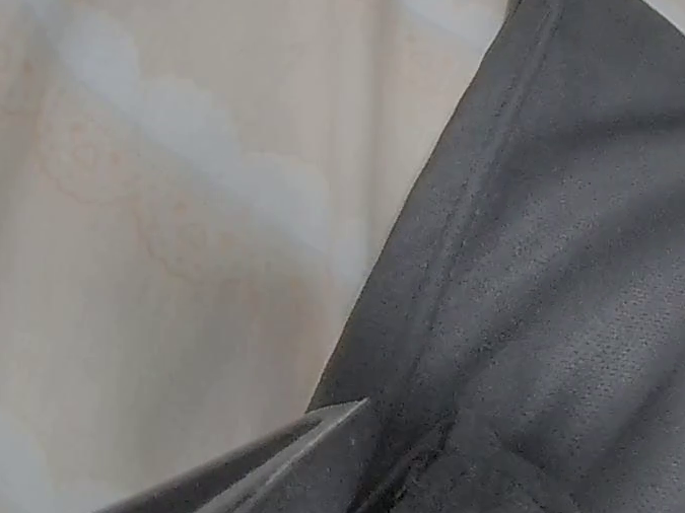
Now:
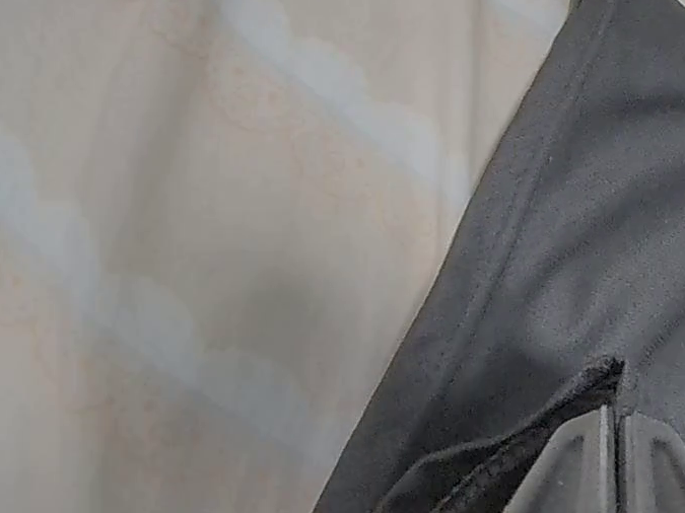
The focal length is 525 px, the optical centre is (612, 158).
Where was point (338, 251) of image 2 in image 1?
[201, 353]
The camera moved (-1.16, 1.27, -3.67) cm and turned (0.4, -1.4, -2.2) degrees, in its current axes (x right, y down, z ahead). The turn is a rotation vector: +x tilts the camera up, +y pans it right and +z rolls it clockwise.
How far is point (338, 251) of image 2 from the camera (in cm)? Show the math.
Same point in image 1: (201, 353)
Lens distortion: too large to triangulate
Depth by eye ≈ 12.2 cm
